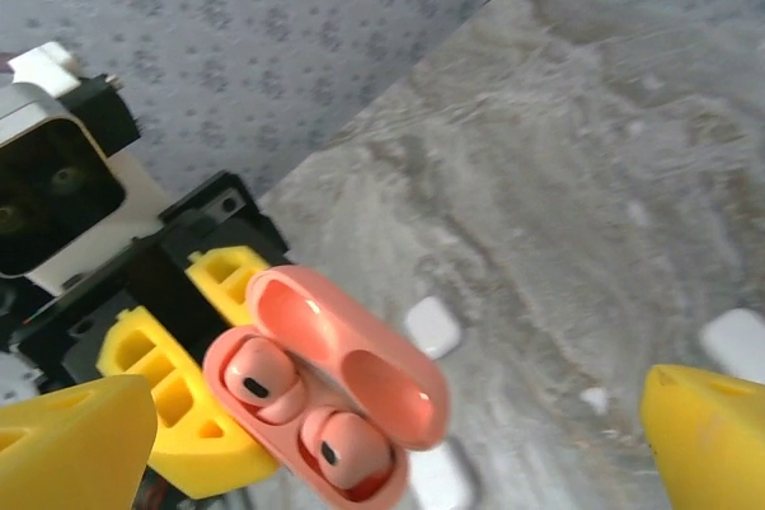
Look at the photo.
Question: Is the pink earbud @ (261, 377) farther right than the robot hand? Format: JSON
Answer: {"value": false}

Question: Hey, if the robot just pushed the gripper straight forward, would it end up within 39 mm of the charging case @ (357, 366)? Format: JSON
Answer: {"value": true}

